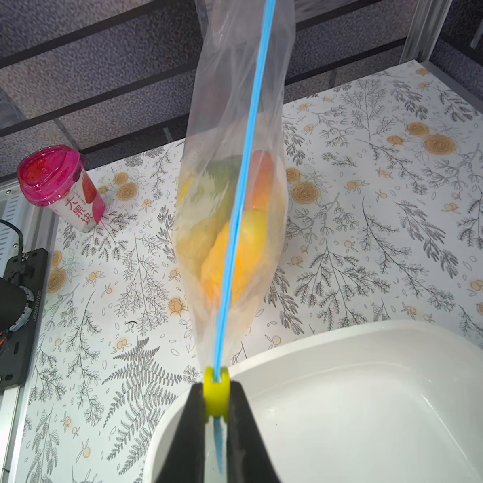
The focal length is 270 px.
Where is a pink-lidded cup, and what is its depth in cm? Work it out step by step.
Pixel: (55, 184)
Edges: (36, 205), (88, 177)
Span in pixels = √((88 - 36)² + (205 - 177)²) = 59 px
Physical span ≈ 8.1 cm
Depth = focal length · physical span / span in pixels = 270 · 8.1 / 59 = 37.1 cm
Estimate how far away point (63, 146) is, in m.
0.398
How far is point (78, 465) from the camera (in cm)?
29.1
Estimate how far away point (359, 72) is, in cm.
56.0
